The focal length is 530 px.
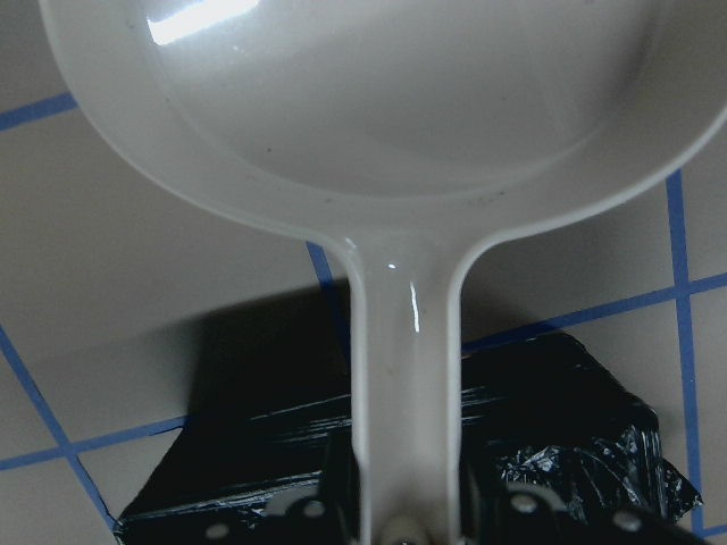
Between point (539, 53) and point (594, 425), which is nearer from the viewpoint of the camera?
point (539, 53)

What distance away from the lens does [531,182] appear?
192 mm

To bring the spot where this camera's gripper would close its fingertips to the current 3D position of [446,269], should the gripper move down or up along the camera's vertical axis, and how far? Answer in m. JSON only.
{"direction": "up", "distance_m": 0.059}

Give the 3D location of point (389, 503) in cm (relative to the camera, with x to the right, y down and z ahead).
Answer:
(0.6, 6.0, 13.8)

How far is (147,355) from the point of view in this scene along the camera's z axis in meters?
0.380

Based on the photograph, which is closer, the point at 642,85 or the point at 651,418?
the point at 642,85

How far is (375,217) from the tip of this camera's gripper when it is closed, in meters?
0.079

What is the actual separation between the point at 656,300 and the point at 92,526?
1.561ft

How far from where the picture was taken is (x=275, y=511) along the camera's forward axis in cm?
11.4

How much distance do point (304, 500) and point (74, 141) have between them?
30.2cm

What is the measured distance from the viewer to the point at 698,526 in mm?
443

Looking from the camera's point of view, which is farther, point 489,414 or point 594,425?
point 489,414

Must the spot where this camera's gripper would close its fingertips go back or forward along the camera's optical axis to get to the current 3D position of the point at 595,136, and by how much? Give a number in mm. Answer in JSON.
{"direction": "forward", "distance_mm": 33}

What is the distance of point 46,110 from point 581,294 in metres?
0.366

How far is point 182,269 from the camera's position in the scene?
35.8cm

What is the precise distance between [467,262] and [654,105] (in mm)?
96

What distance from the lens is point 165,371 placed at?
0.385m

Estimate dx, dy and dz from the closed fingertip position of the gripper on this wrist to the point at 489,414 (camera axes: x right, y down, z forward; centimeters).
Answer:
(6.0, 2.4, 14.7)

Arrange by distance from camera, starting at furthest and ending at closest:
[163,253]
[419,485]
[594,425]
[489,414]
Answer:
1. [163,253]
2. [489,414]
3. [594,425]
4. [419,485]

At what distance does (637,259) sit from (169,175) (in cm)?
31.6

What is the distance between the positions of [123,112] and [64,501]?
0.392 metres

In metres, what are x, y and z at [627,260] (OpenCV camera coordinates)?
(0.179, -0.009, 0.358)

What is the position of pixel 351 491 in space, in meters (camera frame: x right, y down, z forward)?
(-0.003, 0.055, 0.133)

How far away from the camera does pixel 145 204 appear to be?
0.342 meters

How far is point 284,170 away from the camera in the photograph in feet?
0.652

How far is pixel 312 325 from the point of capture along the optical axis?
1.224 feet

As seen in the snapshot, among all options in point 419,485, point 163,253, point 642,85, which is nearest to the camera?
point 419,485
